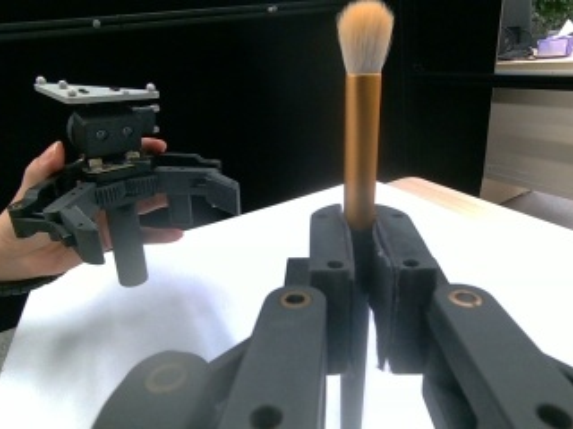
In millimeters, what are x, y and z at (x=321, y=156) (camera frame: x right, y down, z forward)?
(140, -228, 1516)

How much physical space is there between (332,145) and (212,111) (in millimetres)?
491

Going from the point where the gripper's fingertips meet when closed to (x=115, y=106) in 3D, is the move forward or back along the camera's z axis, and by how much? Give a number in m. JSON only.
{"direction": "forward", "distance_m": 0.197}

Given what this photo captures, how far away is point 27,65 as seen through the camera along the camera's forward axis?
1078 mm

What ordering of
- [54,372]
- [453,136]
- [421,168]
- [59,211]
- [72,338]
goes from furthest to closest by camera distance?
[421,168] → [453,136] → [72,338] → [54,372] → [59,211]

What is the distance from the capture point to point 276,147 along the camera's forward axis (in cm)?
141.6

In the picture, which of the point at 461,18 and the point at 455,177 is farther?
the point at 455,177

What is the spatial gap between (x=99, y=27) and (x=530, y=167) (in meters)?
1.601

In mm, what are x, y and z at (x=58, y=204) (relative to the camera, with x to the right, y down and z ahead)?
(-139, -6, 250)

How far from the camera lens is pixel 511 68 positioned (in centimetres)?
137.6

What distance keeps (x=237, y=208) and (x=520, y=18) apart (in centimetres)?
226.2

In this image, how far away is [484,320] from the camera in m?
0.058

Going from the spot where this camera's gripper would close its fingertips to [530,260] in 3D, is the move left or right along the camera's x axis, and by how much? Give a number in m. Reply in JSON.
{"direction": "right", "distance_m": 0.227}

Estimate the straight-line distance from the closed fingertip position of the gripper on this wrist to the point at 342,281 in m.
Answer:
0.038

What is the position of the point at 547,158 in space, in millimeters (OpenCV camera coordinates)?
(1021, -222, 1430)

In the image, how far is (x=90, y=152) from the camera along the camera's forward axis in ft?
0.978

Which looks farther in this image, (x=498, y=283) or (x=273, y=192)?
(x=273, y=192)

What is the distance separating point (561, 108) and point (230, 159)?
3.954ft

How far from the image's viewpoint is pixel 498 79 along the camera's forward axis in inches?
44.45

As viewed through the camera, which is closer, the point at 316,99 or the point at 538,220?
the point at 538,220

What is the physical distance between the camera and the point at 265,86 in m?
1.352

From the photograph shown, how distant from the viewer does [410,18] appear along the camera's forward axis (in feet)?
4.638

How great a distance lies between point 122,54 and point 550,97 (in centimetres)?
145.6

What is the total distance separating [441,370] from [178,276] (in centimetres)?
41.8

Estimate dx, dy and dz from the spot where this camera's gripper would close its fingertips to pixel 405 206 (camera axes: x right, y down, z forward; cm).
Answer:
(14.9, -1.8, 42.3)

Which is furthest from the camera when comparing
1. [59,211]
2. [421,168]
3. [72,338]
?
[421,168]

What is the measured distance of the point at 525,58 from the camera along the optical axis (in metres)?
1.564
